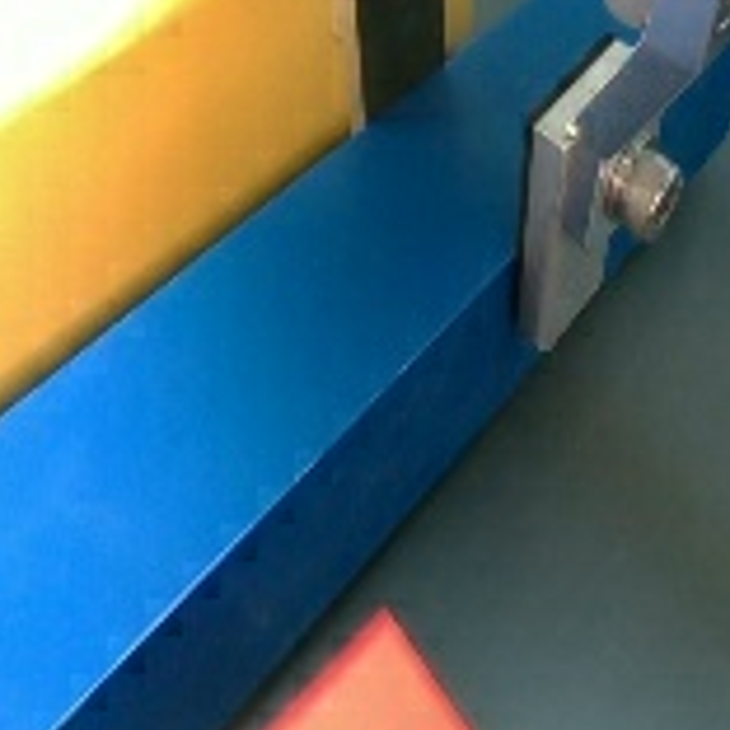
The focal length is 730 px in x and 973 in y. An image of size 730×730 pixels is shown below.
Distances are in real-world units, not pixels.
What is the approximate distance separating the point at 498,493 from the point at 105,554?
0.264 ft

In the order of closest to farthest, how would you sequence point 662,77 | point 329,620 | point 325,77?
point 662,77
point 329,620
point 325,77

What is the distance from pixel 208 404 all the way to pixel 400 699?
65 millimetres

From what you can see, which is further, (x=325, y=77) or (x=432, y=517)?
(x=325, y=77)

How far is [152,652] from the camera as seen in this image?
10.8cm

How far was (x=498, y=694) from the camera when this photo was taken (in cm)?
13.6

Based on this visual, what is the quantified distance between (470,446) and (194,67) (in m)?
0.09

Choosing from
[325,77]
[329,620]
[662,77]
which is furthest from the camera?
[325,77]

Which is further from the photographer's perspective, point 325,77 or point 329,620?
point 325,77

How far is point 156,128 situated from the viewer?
16.3cm

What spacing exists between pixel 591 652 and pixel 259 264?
0.281 feet

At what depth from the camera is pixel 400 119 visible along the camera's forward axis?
158 mm

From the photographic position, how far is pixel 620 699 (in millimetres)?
135

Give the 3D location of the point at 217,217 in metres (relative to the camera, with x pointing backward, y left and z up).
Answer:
(-0.188, 0.037, 0.028)

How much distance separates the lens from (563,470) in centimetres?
15.8

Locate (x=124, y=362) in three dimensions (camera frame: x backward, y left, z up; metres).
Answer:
(-0.130, 0.041, 0.000)

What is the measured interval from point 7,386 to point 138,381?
5.6 centimetres

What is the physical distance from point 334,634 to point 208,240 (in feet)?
0.28

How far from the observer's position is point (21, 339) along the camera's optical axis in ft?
0.54

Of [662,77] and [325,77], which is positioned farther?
[325,77]

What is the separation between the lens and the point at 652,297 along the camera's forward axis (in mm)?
181

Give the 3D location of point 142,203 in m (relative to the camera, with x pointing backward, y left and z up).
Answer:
(-0.170, 0.050, 0.027)

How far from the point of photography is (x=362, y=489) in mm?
132
